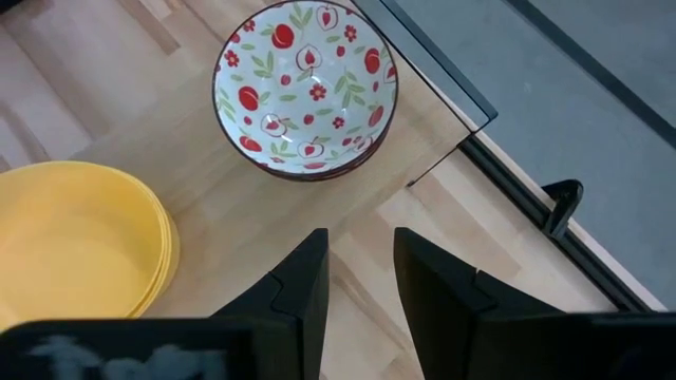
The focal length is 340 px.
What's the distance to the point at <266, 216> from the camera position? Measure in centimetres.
Estimated at 28.5 centimetres.

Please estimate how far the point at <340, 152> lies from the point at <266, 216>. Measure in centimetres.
My estimate is 9.0 centimetres.

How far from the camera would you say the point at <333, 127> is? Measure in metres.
It's about 0.262 metres away.

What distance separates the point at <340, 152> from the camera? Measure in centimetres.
About 24.1 centimetres from the camera.

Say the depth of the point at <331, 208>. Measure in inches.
About 11.4 inches.

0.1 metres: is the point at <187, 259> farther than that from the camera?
yes

